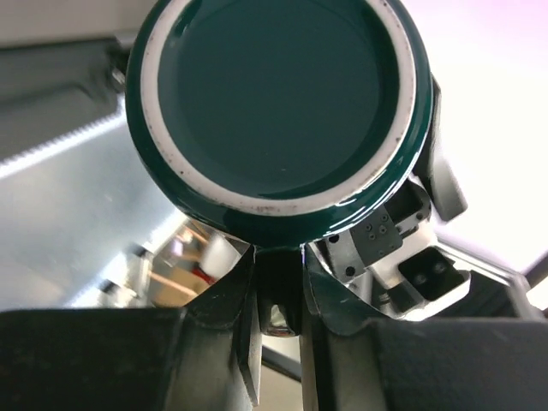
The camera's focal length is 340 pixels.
Question: Compute the depth of pixel (271, 230) in camera coordinates. Tell me briefly.
Answer: About 3.4 inches from the camera.

Question: So how far away from us is pixel (210, 193) in this picture? Tell me briefly.
Answer: Maybe 3.3 inches.

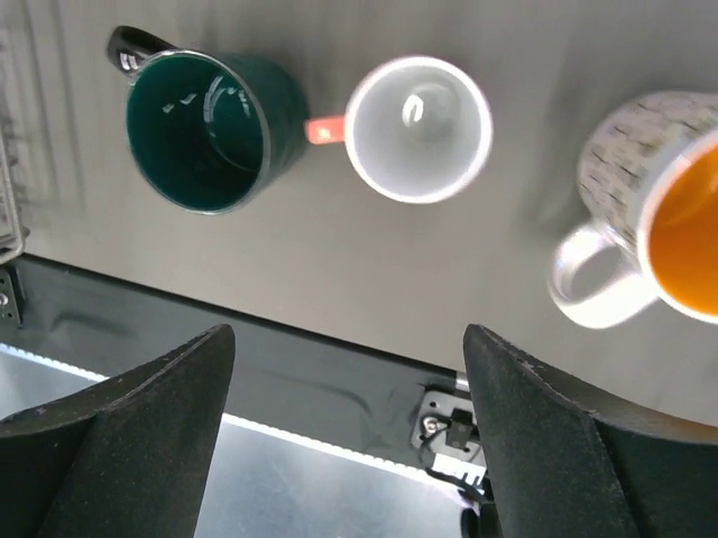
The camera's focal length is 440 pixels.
Question: Compute the depth of pixel (394, 469) in camera coordinates. Tell me briefly.
Answer: About 17.0 inches from the camera.

Question: So how far away from us is pixel (57, 173) in this picture? Tell me briefly.
Answer: Maybe 14.6 inches.

